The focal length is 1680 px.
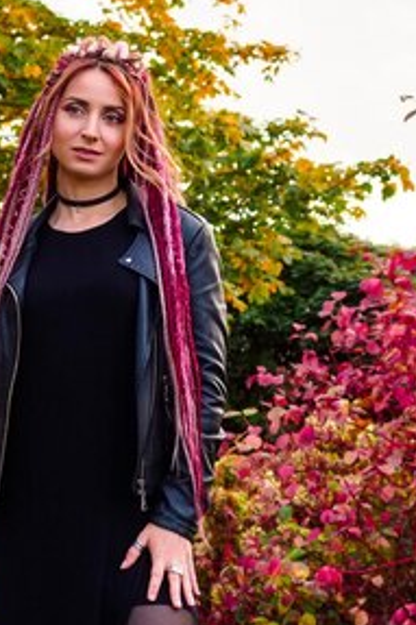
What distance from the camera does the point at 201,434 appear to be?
3.50 metres

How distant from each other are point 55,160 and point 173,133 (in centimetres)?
989

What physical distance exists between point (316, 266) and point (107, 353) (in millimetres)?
25819

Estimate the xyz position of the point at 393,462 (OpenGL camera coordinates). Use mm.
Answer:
(893, -726, -8125)

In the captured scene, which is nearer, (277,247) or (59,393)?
(59,393)

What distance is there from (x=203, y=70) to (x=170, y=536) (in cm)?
1188

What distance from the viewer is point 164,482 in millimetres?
3470

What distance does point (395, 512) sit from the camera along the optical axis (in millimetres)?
8762

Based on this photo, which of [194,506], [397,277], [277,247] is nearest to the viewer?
[194,506]

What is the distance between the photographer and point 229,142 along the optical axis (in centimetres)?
1462

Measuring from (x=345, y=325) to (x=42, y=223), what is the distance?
5148 millimetres

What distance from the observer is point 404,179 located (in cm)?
1521

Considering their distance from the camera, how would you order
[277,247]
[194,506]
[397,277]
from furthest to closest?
[277,247] > [397,277] > [194,506]

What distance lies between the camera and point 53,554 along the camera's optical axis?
3468 mm

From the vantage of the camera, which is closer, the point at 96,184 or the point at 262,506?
the point at 96,184

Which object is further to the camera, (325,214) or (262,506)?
(325,214)

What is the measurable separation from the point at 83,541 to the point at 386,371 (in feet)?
18.0

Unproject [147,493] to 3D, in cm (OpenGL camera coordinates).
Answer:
(-13, -37, -345)

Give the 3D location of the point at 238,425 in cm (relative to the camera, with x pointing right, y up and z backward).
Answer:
(50, -187, -2777)

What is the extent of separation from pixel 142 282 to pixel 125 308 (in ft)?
0.22

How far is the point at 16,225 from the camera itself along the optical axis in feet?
12.2

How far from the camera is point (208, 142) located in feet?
45.2

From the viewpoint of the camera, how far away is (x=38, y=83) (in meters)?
13.7
